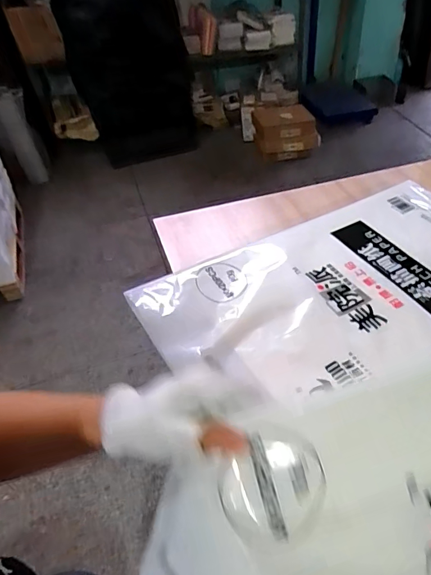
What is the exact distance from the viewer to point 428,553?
12.36 inches

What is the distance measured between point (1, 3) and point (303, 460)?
2646 mm

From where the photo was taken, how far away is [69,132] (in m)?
2.75

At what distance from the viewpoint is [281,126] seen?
103.80 inches

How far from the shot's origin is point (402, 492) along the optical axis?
12.36 inches

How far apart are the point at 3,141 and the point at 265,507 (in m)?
2.65

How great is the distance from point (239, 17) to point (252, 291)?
7.791ft

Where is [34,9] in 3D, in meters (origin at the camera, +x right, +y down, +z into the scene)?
(-0.818, -1.312, 2.370)

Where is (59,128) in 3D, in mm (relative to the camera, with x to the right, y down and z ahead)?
(-839, -888, 2739)

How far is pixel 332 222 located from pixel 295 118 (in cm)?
215.1

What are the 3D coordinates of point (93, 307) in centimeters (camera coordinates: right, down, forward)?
(-52.0, 10.9, 206.2)

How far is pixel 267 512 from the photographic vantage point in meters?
0.29

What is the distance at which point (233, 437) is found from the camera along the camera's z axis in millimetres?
301

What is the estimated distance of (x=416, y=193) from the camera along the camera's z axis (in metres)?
0.78

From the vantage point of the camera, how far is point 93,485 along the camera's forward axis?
1.39 metres

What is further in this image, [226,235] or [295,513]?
[226,235]

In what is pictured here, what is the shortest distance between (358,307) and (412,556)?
35.7 cm

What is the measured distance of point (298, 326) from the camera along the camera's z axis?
597 mm

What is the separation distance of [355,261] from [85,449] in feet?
1.62
